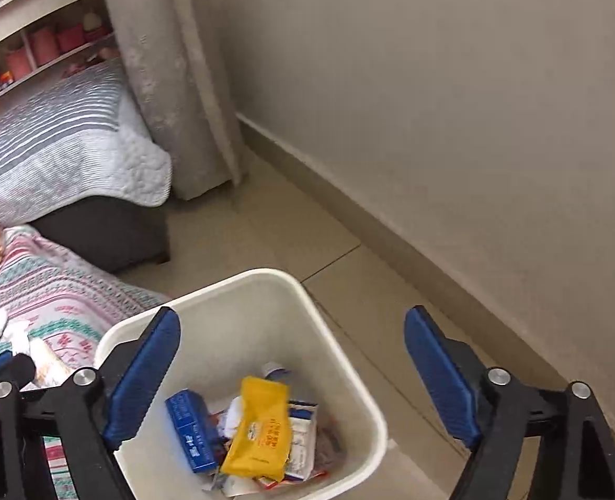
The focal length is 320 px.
Next: the point at 147,65 or the bin at 241,330, which is closer to the camera? -> bin at 241,330
how far between the point at 206,217 and the yellow packet at 260,429
I need it in cm. Round it. Number only. -> 56
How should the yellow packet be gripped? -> Gently, without squeezing hard
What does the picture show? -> A gripper's open jaws are above a white bin holding packets and other small items, beside fabric-covered furniture on a tiled floor.
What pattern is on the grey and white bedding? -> It has dark and light stripes.
